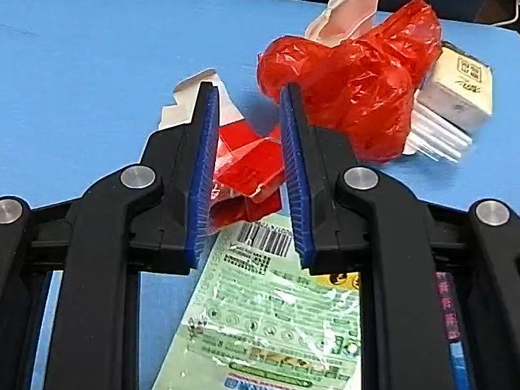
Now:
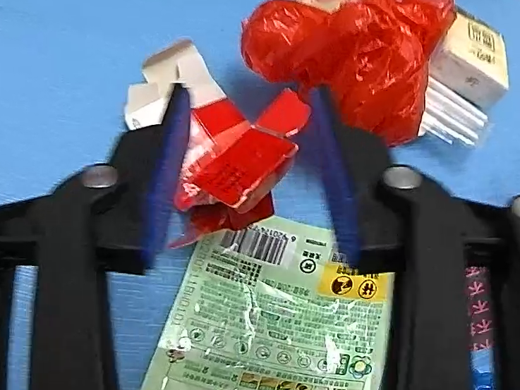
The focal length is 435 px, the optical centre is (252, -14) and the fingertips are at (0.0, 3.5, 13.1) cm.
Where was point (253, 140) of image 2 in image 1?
[266, 148]
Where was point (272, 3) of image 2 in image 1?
[284, 40]
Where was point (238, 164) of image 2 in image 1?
[254, 166]
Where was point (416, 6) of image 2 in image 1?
[407, 43]
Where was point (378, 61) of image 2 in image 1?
[369, 88]
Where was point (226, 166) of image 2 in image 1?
[244, 167]
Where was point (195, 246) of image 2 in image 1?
[216, 238]
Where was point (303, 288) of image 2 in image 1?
[305, 278]
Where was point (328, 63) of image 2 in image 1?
[328, 89]
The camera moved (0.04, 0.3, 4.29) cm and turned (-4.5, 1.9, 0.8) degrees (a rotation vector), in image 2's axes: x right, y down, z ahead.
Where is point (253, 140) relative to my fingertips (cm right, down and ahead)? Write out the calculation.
Match in image 1: (266, 148)
Lens distortion: too large to triangulate
Depth by eye ~ 14.6 cm
Right of the camera ~ 0.0 cm
Down from the camera ~ 5.4 cm
From the fingertips = (right, down, depth) - fingertips = (0.0, 5.4, 14.6) - (0.0, 3.5, 13.1) = (0.0, 1.9, 1.5) cm
Would closing now pinch that exact spot? no
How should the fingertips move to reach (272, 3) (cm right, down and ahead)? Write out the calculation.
Match in image 1: (284, 40)
Lens distortion: small
With the camera's turn undone = (284, 40) rotated by (4.5, -1.9, -0.8) degrees = (270, 5)
Disparity in x = 270 - 272 = -2 px, too small to triangulate
Depth by eye ~ 20.0 cm
Right of the camera = (x - centre x) * depth / focal length = (272 - 252) * 20.0 / 435 = 0.9 cm
Down from the camera = (y - centre y) * depth / focal length = (3 - (-14)) * 20.0 / 435 = 0.8 cm
From the fingertips = (right, down, depth) - fingertips = (0.9, 0.8, 20.0) - (0.0, 3.5, 13.1) = (0.9, -2.7, 6.9) cm
Would closing now pinch that exact spot? no
